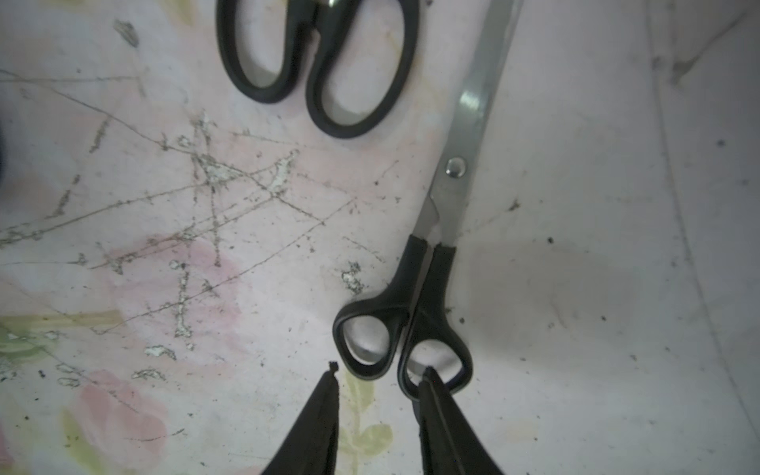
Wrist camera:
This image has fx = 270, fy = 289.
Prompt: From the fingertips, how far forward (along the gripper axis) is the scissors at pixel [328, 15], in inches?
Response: 1.2 in.

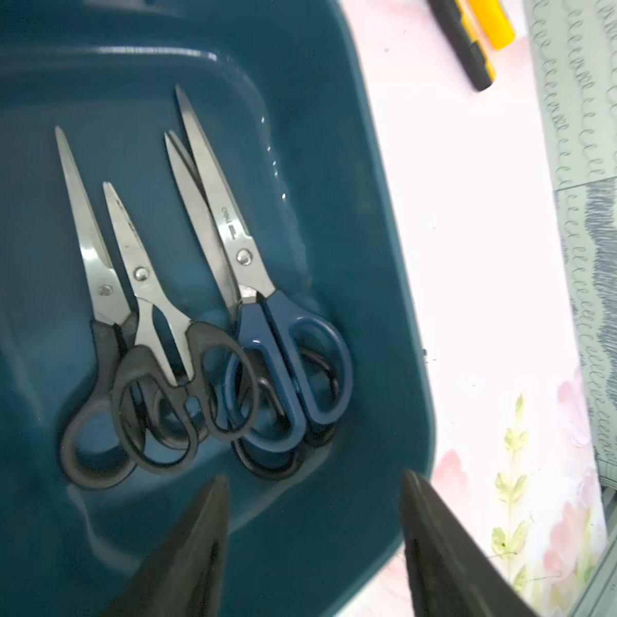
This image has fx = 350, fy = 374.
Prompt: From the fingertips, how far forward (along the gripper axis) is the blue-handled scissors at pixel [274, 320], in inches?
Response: 3.1 in.

